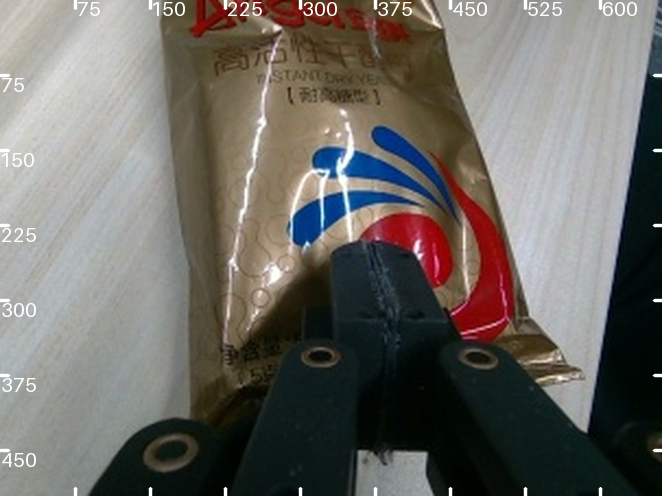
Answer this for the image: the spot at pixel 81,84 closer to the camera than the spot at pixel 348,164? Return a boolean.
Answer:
False
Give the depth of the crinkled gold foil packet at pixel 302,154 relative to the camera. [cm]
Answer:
10
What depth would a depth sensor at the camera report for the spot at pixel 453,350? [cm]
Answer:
7
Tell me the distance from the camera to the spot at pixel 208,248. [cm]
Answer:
9
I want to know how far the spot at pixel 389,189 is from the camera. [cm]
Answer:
11
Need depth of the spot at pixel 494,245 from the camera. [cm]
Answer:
12
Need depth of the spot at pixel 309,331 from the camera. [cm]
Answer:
9
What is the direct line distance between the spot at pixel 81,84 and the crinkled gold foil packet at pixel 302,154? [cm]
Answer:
9
